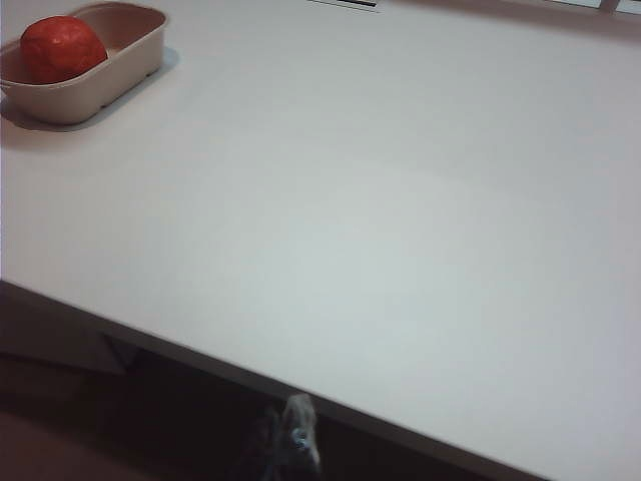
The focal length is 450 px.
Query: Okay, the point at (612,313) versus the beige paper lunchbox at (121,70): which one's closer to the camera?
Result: The point at (612,313)
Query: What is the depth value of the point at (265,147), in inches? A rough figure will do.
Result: 17 in
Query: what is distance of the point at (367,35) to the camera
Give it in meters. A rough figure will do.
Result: 0.60 m
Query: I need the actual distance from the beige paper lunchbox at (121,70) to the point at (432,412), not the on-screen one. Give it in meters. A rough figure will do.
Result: 0.42 m
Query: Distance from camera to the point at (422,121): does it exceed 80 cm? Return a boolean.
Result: False
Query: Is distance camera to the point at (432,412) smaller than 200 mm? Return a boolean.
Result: False
